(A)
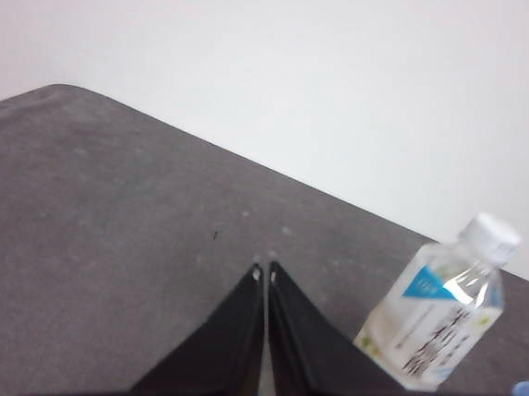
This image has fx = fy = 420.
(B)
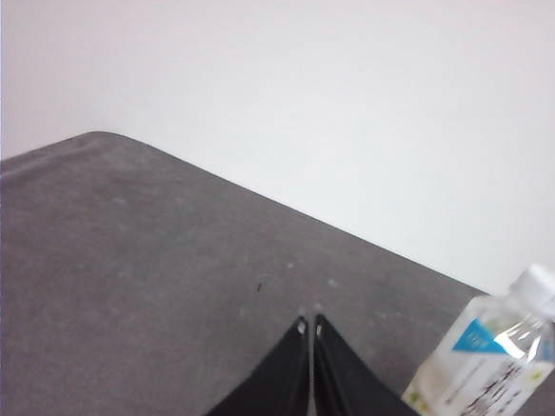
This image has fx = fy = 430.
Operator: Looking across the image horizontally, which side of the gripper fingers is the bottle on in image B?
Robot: right
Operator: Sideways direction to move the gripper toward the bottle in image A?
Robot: right
